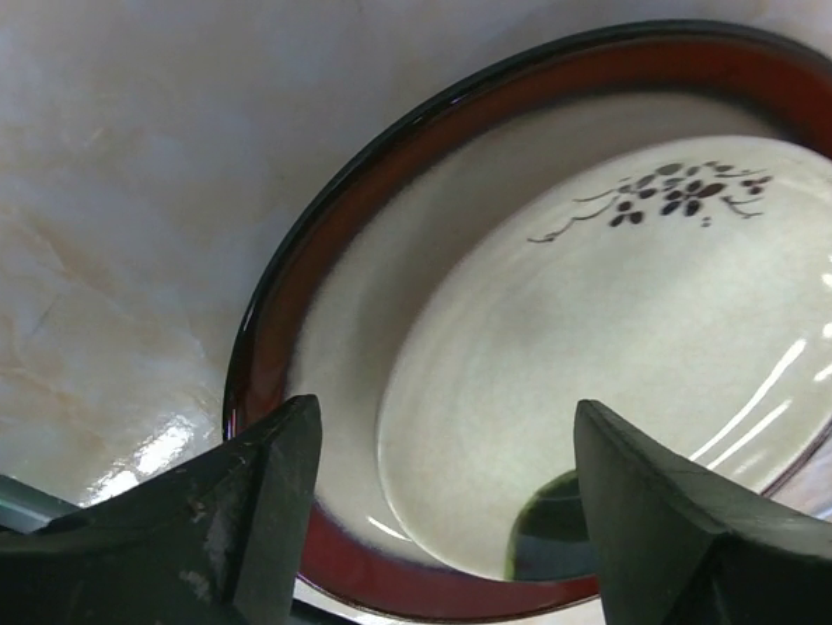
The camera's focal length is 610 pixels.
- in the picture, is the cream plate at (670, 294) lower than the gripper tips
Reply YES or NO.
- NO.
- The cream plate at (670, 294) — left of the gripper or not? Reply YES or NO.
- NO.
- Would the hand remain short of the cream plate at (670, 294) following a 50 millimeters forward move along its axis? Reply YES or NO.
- NO.
